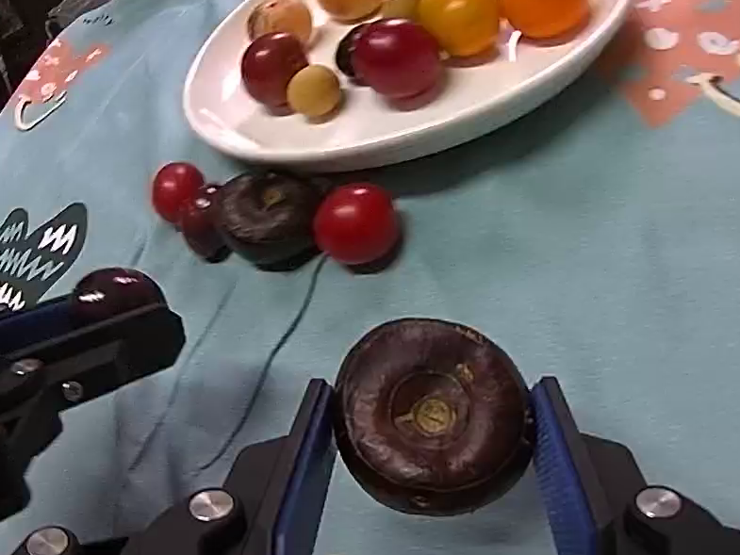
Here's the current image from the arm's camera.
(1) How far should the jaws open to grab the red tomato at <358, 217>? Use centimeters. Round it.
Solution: Roughly 3 cm.
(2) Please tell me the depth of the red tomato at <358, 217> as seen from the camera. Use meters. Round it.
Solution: I'd estimate 0.21 m.
